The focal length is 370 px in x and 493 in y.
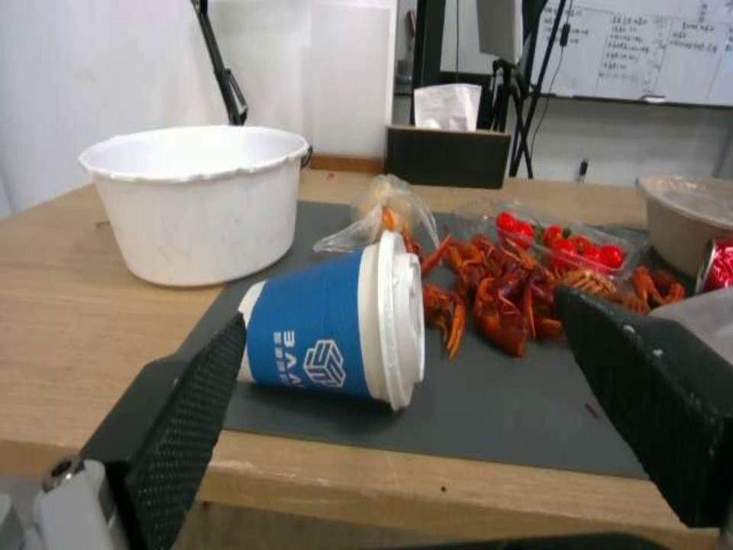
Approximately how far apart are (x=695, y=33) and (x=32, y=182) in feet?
10.286

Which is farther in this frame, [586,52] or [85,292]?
[586,52]

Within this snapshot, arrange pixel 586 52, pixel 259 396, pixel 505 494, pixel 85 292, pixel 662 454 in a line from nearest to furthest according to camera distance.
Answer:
pixel 662 454, pixel 505 494, pixel 259 396, pixel 85 292, pixel 586 52

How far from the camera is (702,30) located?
2.143 metres

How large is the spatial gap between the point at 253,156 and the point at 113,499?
478 millimetres

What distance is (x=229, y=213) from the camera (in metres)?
0.345

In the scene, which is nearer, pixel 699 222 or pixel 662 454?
pixel 662 454

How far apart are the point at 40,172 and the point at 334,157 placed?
2.288 feet

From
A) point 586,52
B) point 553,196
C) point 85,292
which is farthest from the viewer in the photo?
point 586,52

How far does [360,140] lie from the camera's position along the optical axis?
0.754 meters

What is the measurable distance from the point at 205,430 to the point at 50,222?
0.549 meters

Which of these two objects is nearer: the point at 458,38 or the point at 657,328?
the point at 657,328

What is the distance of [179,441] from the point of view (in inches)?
3.20

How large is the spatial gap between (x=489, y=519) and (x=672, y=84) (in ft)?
9.533

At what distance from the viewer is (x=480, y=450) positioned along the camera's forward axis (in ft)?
0.753

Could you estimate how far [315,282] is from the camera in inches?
9.56

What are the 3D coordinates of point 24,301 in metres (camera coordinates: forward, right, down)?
(0.342, -0.318, 0.016)

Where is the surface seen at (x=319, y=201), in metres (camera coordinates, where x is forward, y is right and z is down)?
(0.598, -0.074, -0.093)

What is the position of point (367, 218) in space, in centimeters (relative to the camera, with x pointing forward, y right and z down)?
(44.5, 0.2, -5.4)

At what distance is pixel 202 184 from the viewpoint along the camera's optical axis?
0.321m

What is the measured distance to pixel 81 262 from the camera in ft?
1.334

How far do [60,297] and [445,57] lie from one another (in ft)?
7.950

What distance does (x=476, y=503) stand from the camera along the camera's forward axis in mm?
202
